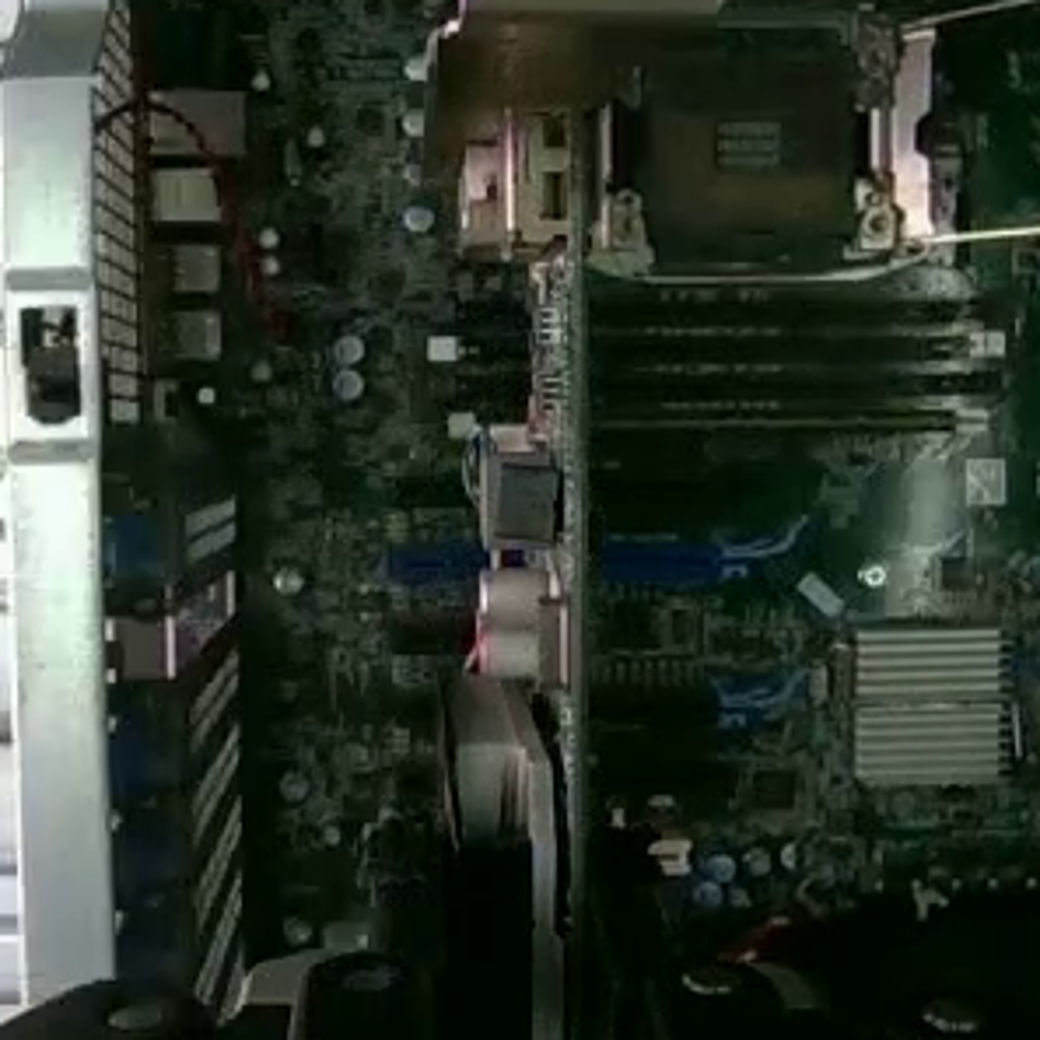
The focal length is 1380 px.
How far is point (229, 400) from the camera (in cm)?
38.3
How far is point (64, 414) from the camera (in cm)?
23.7
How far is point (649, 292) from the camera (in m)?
0.383
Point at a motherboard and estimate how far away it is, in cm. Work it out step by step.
Position in the image: (908, 520)
Edges: (730, 21), (763, 913)
Span in pixels = √((763 - 730)² + (913 - 21)²) = 893 px
Actual span ≈ 25.0 cm
Distance = focal length · actual span / span in pixels = 1380 · 25.0 / 893 = 38.6 cm
